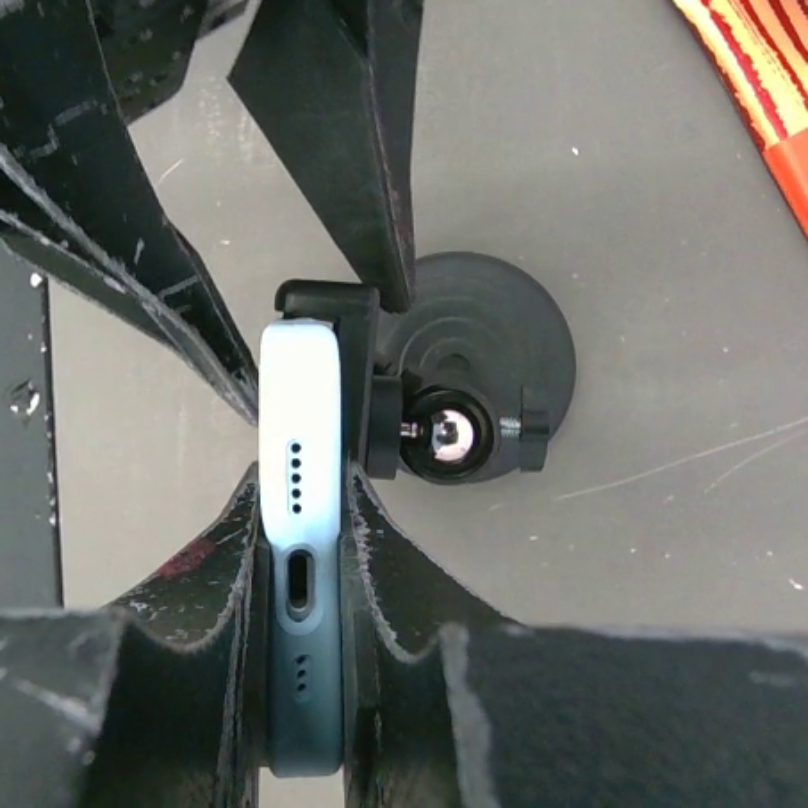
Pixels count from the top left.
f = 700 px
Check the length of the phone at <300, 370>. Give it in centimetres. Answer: 7.0cm.
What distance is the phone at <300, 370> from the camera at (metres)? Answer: 0.103m.
